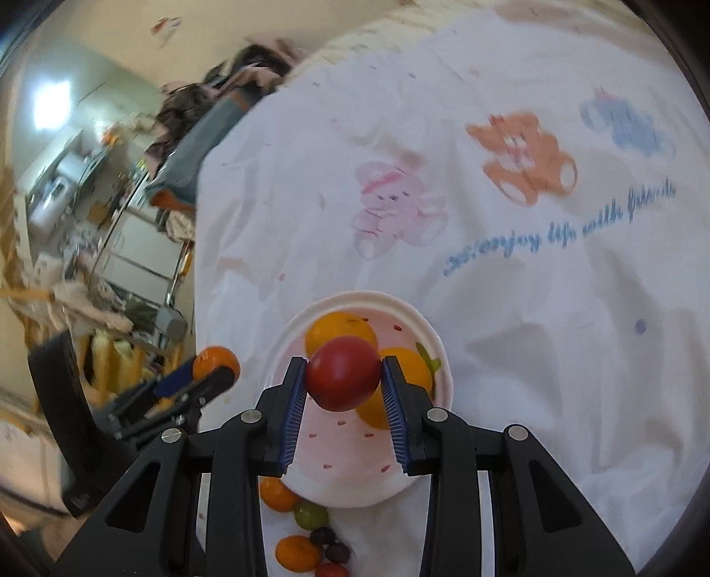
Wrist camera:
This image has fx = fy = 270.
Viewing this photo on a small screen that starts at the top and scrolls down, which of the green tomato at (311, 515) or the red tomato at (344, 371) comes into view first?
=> the red tomato
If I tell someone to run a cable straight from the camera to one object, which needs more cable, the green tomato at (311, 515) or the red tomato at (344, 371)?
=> the green tomato
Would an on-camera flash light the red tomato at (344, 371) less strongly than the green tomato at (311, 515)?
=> no
